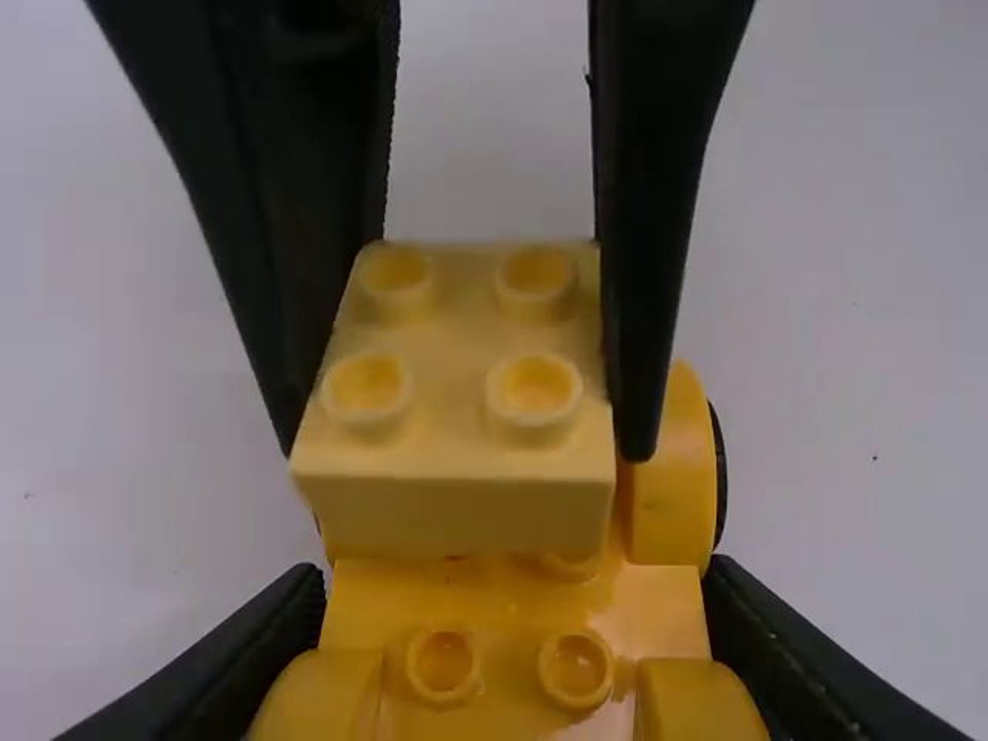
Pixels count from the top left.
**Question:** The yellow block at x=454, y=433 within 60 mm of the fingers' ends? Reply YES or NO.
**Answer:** YES.

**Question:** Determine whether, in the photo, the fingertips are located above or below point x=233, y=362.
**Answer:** Below.

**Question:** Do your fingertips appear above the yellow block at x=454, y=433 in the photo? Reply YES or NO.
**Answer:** NO.

